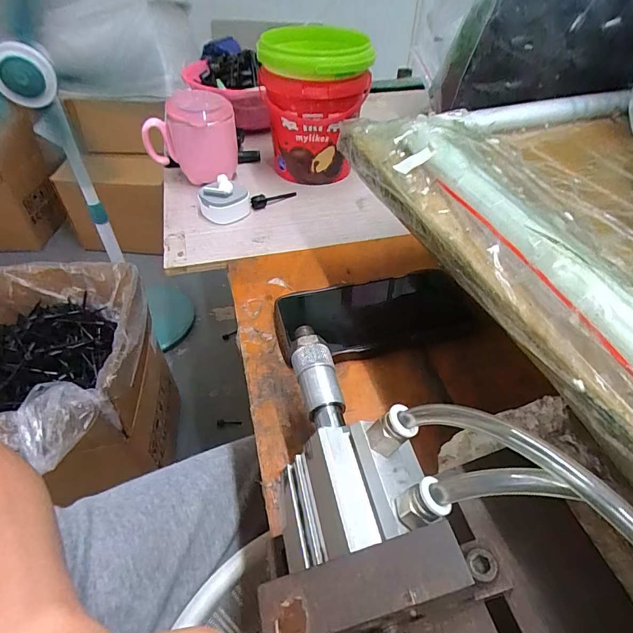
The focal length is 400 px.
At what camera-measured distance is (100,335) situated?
825 mm

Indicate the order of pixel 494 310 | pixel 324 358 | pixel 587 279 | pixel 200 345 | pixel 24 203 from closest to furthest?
pixel 587 279 → pixel 494 310 → pixel 324 358 → pixel 200 345 → pixel 24 203

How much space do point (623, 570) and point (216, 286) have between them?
1365 millimetres

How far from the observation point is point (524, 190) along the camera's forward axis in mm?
230

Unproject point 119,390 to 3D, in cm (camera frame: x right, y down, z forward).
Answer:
(-31.2, 11.8, 63.7)

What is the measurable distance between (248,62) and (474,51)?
33.3 centimetres

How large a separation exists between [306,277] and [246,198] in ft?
0.45

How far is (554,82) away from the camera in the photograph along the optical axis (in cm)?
34.9

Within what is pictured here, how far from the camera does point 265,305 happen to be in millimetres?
368

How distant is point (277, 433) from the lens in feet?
0.92

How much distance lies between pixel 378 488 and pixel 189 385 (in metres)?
1.08

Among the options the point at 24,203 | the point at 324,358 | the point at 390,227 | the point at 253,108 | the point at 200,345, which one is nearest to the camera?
the point at 324,358

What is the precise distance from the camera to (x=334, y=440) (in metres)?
0.17

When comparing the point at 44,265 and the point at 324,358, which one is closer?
the point at 324,358

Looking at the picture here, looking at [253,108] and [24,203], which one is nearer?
[253,108]

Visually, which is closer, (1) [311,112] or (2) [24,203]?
(1) [311,112]

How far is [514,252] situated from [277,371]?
193mm

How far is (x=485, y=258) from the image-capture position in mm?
192

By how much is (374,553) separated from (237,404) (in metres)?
1.03

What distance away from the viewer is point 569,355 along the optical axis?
0.15 metres

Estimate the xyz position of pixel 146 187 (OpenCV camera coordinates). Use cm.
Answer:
(-58.7, -44.5, 138.5)

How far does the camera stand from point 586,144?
0.969ft

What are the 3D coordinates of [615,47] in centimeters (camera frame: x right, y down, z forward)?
(24.4, -21.9, 32.6)
